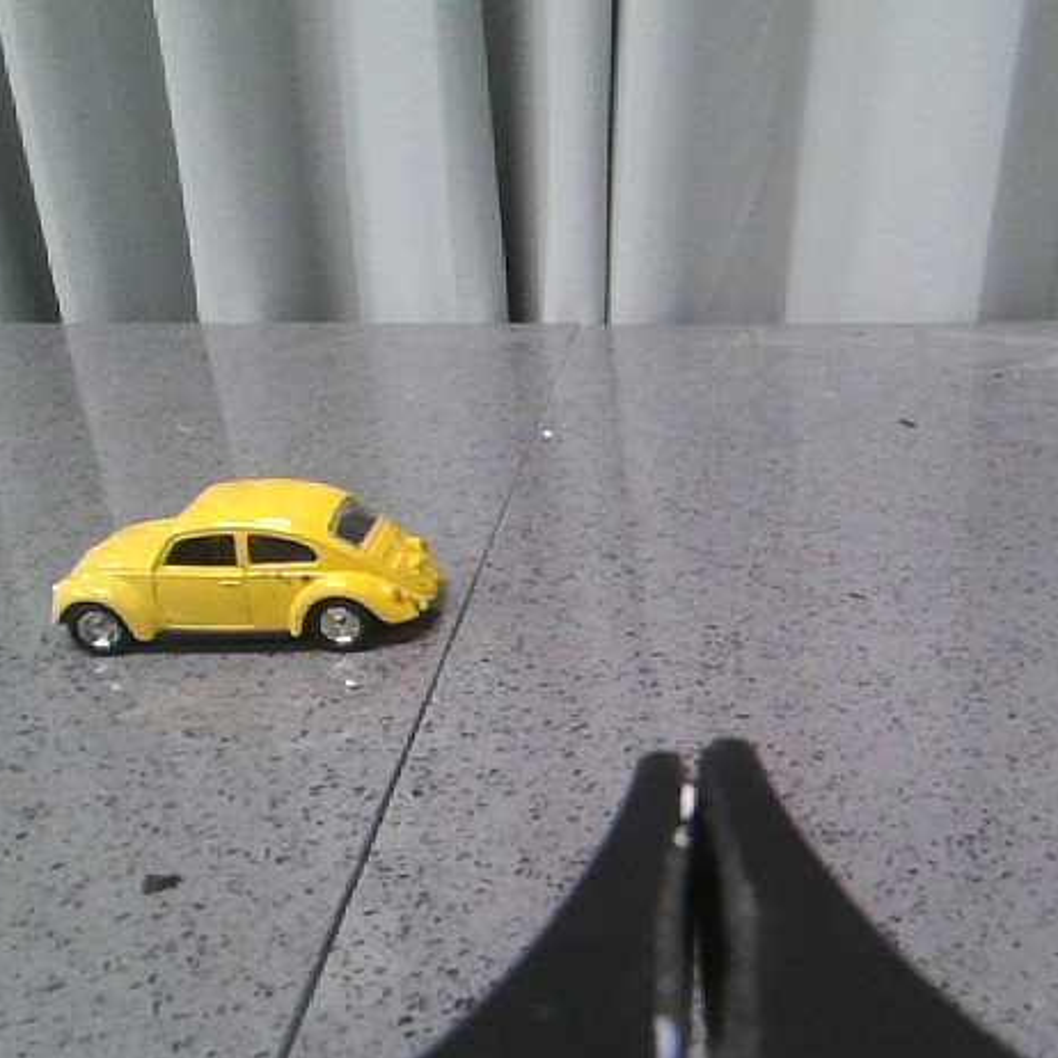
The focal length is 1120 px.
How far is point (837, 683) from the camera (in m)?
0.309
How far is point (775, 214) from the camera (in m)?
0.686
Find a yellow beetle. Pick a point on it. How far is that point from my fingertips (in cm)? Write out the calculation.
Where the fingertips would meet: at (715, 832), depth ≈ 11.7 cm
Yellow beetle: at (248, 566), depth ≈ 31.9 cm
Ahead = object depth − fingertip depth = 31.9 − 11.7 = 20.2 cm
Right of the fingertips ≈ -12.6 cm
Down from the fingertips ≈ -2.0 cm
Total distance = √(ahead² + right² + down²) = √(20.2² + (-12.6)² + (-2.0)²) = 23.9 cm
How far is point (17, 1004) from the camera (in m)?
0.211
